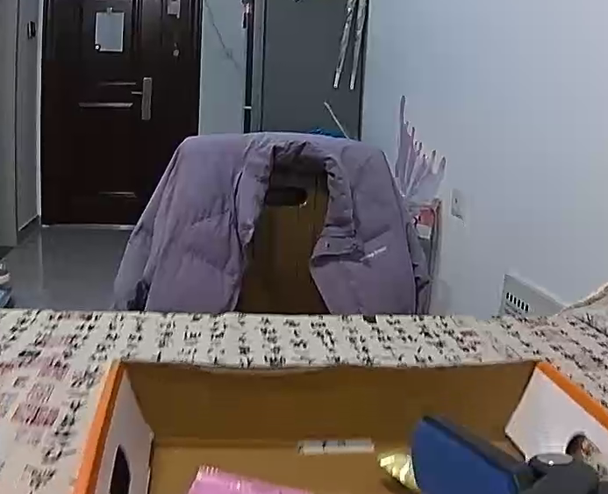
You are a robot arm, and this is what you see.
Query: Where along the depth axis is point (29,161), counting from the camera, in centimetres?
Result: 429.7 cm.
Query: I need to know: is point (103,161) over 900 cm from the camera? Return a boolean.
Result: False
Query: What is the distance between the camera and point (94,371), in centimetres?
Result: 57.1 cm.
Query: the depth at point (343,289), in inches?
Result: 50.9 in.
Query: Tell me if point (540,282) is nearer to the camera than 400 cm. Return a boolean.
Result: True
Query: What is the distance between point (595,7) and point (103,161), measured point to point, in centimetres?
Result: 393.5 cm.
